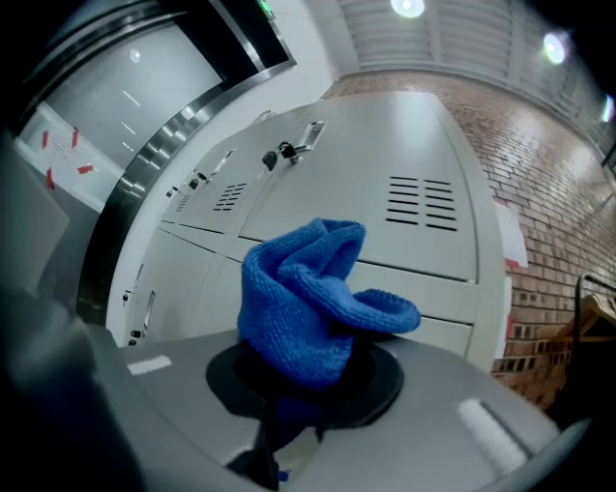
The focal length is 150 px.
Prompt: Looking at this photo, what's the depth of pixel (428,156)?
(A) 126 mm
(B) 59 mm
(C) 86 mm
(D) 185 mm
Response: (A)

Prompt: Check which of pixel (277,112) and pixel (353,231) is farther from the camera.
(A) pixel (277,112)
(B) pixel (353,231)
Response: (A)

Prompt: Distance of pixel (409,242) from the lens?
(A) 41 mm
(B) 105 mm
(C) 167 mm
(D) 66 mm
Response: (B)

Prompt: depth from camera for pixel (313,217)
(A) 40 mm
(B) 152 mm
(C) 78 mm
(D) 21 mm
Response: (B)

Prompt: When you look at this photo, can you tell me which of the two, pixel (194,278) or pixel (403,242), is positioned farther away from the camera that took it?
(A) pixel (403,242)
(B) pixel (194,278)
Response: (B)

